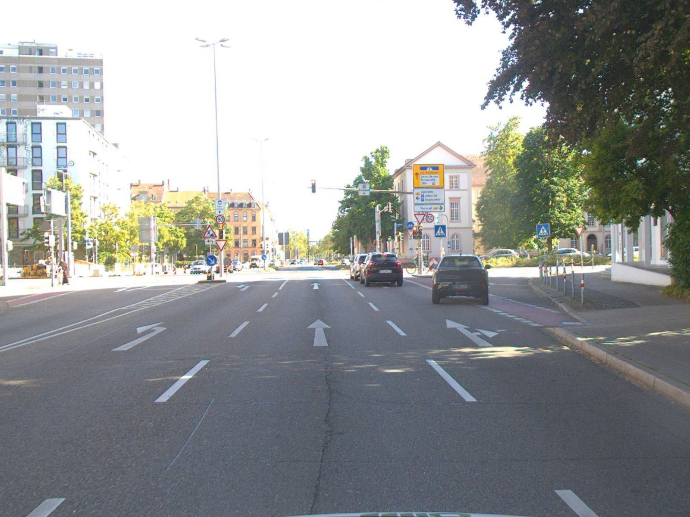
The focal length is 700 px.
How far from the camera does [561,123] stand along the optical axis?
1290cm

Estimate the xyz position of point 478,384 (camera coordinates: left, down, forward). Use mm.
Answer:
(-1612, 1454, 8367)

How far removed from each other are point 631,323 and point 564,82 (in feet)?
17.2

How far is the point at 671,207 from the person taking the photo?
21214 millimetres

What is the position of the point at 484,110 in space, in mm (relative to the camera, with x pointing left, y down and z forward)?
(-2652, -2671, 13080)

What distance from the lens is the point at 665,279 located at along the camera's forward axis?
24892 mm

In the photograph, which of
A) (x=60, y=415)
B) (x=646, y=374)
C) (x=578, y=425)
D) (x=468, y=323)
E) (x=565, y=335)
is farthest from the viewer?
(x=468, y=323)

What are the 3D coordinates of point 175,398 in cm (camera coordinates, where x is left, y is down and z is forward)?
(184, 145, 767)

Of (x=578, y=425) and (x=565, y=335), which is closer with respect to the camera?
(x=578, y=425)

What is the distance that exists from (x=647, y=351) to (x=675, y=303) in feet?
31.8

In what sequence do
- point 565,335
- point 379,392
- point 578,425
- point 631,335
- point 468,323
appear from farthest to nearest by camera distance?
point 468,323 > point 565,335 > point 631,335 > point 379,392 > point 578,425

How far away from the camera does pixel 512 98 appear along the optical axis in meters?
15.1

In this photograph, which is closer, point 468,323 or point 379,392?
point 379,392

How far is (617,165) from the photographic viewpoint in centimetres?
1994

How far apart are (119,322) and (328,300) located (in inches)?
318

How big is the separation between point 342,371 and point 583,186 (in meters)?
13.4

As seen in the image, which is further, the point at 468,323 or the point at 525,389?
the point at 468,323

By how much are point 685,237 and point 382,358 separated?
12.8 m

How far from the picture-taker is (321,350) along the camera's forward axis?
11.3 meters

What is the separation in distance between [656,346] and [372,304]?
38.0 ft

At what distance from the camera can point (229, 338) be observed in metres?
13.2

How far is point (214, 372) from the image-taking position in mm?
9391

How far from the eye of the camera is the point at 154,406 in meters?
7.24
